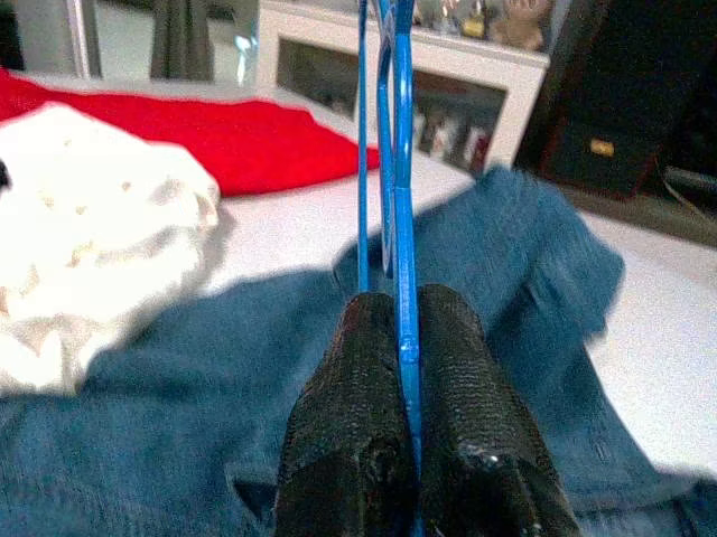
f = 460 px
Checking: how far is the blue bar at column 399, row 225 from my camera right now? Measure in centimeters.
Approx. 8.8 centimeters.
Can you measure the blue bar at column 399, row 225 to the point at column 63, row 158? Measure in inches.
Approx. 14.2 inches.
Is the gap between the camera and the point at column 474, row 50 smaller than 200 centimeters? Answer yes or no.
Yes.
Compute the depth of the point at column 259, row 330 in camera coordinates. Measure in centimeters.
Approx. 29.3 centimeters.
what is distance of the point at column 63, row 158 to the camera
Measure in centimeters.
Approx. 35.1 centimeters.
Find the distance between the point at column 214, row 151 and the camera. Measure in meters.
Approx. 0.558 meters.
